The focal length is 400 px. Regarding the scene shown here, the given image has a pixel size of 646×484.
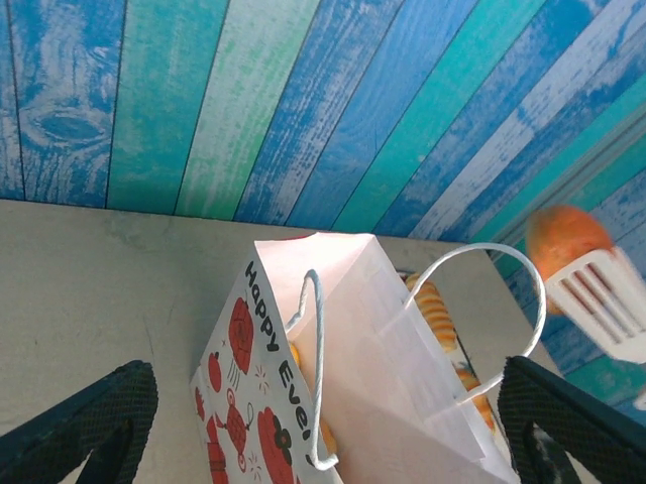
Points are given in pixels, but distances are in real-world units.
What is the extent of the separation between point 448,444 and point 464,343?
1.482ft

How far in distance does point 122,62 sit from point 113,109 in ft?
0.20

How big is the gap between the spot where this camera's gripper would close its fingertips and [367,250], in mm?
245

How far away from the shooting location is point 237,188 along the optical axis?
616mm

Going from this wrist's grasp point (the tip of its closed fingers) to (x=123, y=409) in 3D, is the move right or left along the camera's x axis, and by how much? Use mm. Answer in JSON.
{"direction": "left", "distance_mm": 42}

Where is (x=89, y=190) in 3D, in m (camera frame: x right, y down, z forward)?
(-0.325, -0.073, 0.540)

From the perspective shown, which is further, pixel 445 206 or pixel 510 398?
pixel 445 206

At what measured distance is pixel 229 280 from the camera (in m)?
0.56

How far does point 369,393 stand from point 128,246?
1.234 feet

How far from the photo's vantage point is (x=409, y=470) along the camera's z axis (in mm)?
311

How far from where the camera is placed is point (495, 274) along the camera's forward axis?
88.9cm

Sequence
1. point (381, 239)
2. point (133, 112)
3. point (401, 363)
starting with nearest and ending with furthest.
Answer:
1. point (401, 363)
2. point (133, 112)
3. point (381, 239)

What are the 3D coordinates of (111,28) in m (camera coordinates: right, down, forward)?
(-0.220, -0.221, 0.403)

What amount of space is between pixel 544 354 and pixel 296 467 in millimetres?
716

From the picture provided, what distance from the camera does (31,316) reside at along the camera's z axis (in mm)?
423

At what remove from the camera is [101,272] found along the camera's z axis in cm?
48.9

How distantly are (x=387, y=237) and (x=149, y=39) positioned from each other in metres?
0.54

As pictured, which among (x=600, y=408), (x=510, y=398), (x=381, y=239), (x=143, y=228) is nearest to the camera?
(x=600, y=408)

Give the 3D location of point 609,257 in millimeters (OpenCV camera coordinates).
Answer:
(224, 12, 307)

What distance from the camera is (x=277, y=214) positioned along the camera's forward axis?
68.5 cm

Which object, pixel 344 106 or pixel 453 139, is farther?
pixel 453 139

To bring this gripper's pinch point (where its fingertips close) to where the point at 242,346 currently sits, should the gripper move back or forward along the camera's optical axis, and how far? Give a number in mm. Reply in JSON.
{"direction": "forward", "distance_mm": 204}

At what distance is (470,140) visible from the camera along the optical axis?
0.68m

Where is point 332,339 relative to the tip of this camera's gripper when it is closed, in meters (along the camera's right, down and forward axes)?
(0.007, 0.063, 0.294)

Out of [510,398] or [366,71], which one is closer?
[510,398]

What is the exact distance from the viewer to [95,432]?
0.07 metres

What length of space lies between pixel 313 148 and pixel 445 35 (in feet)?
0.77
